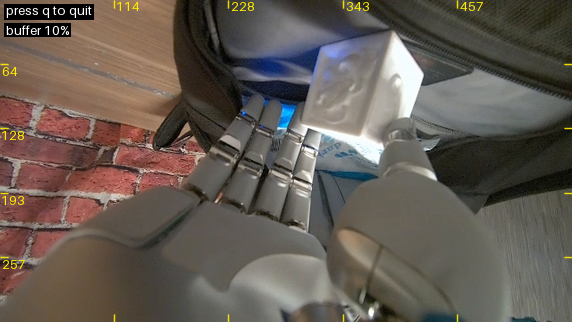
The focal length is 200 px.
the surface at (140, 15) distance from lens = 8.5 in.
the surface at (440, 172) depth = 11.6 in.
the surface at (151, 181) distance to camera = 20.7 in.
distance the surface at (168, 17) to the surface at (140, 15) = 1.3 in.
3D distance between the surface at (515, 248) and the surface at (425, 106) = 80.6 in.
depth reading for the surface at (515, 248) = 56.7 in.
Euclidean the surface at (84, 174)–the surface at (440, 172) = 29.7 in.
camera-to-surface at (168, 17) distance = 8.4 in.
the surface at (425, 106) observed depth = 7.6 in.
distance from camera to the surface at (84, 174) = 19.3 in.
